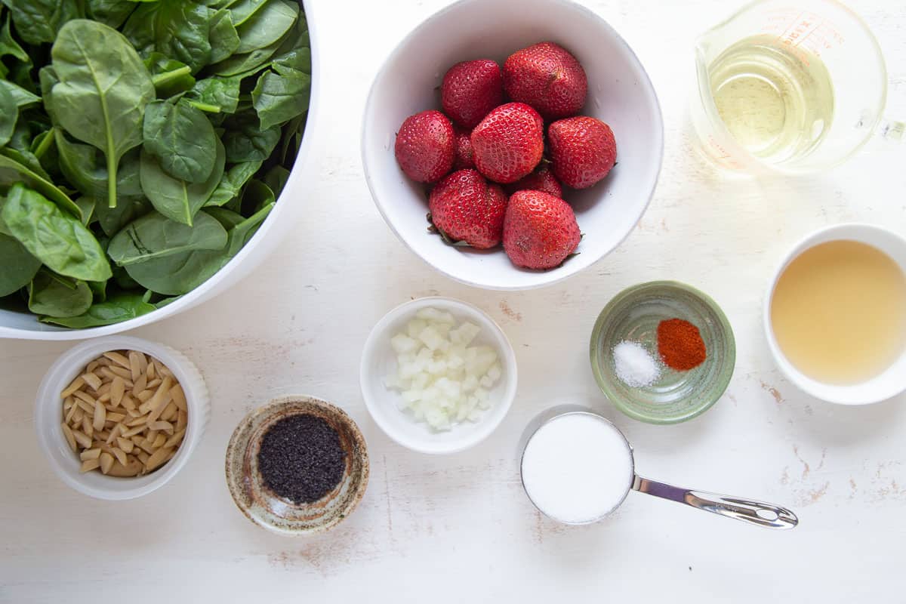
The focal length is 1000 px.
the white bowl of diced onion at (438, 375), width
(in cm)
8.8 cm
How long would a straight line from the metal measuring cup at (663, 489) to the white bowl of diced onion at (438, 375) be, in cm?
13.8 cm
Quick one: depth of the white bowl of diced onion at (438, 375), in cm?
56.0 cm
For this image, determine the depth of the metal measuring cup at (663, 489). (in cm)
54.5 cm
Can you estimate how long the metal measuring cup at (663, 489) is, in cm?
15.3 cm
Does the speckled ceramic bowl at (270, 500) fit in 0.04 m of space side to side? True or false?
false
